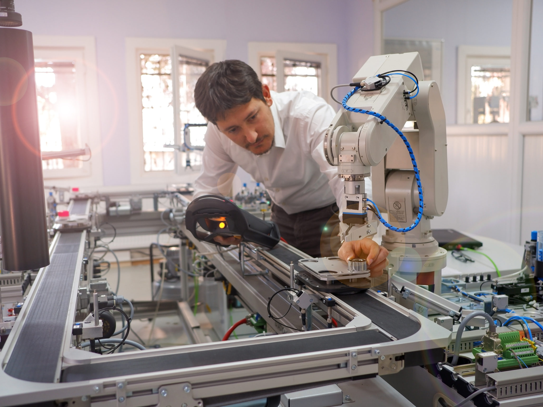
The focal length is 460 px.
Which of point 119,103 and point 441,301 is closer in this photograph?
point 441,301

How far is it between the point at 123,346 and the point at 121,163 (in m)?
3.71

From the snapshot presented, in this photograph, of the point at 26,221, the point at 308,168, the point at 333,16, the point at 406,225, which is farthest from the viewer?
the point at 333,16

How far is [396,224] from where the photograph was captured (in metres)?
1.34

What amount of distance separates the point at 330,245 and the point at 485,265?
0.67m

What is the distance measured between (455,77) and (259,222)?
4088 mm

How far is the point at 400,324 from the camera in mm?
976

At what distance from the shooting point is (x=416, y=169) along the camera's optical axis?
1.15 meters

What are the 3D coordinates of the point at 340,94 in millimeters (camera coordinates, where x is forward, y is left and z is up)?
(6112, -914, 1440)

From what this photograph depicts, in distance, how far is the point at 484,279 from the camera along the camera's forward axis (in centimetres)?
153

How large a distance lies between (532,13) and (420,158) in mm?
3060

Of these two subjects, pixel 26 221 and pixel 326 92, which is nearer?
pixel 26 221

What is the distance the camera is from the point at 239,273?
5.64 feet

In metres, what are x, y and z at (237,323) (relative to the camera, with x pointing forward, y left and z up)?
(1.36, 0.10, -0.35)

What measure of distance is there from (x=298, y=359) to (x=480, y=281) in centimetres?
93

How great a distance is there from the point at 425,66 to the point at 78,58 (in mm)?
3854

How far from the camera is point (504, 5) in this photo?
4.27 meters

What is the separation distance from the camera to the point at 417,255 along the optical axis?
1.30 metres

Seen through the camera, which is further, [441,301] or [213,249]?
[213,249]

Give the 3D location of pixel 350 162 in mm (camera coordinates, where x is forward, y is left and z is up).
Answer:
(1046, -178, 92)

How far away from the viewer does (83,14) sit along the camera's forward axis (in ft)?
16.9

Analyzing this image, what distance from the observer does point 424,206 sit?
1283 millimetres

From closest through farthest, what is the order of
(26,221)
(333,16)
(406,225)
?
(26,221)
(406,225)
(333,16)
